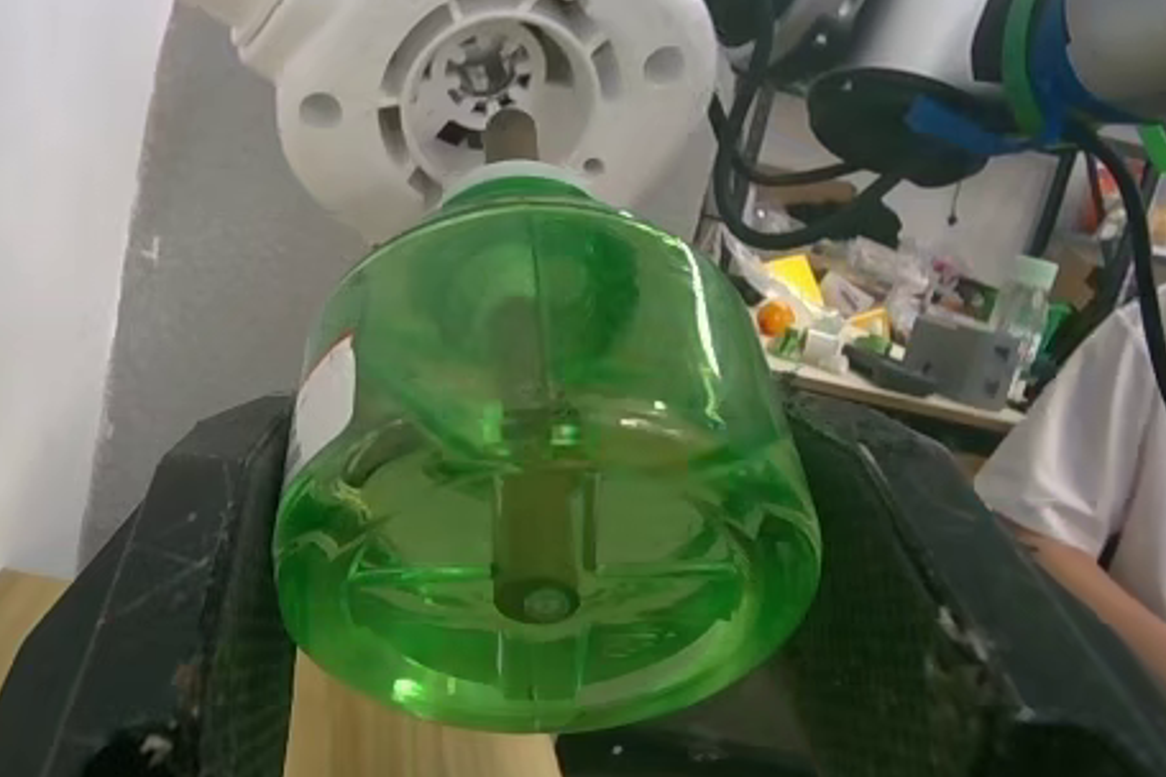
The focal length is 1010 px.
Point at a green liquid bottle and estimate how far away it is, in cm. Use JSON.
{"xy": [548, 522], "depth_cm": 7.2}
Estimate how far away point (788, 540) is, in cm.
7.3
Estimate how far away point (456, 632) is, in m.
0.080
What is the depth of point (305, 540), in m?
0.074
